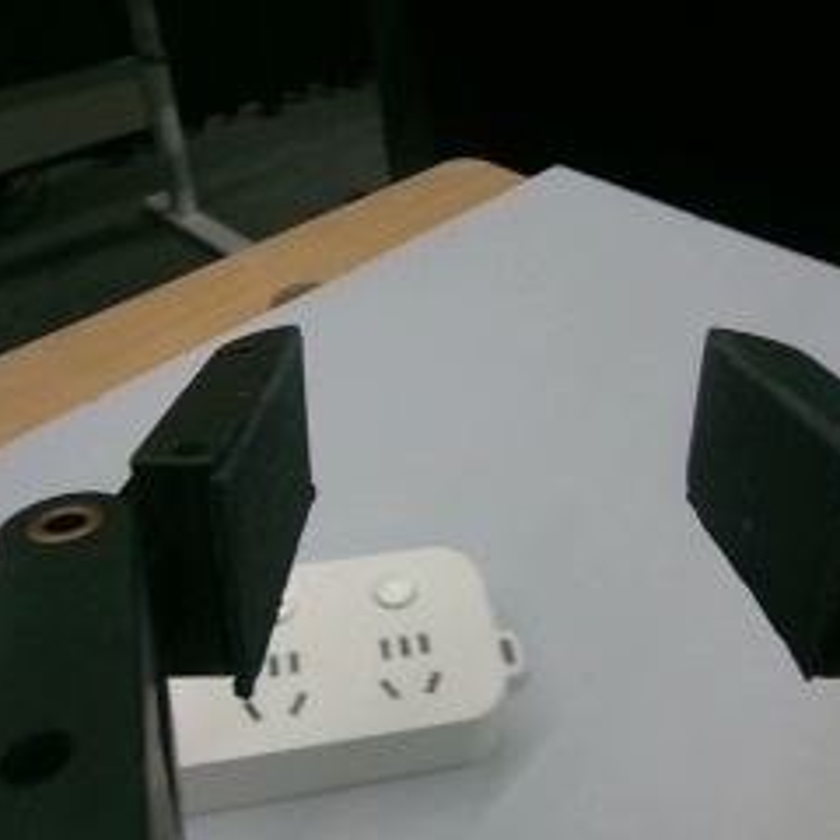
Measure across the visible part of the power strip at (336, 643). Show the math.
Physical size ~ 7.2 cm
Edges: (322, 564), (362, 781)
Size in the image = sqrt((362 - 322)**2 + (781 - 564)**2) = 221 px
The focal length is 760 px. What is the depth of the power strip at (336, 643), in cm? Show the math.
Distance = focal length * physical size / size in the image = 760 * 7.2 / 221 = 24.8 cm
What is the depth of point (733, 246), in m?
0.521
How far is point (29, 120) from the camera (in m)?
1.571
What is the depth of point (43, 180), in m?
2.178
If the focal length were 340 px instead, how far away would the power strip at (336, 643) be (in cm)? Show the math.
Distance = focal length * physical size / size in the image = 340 * 7.2 / 221 = 11.1 cm
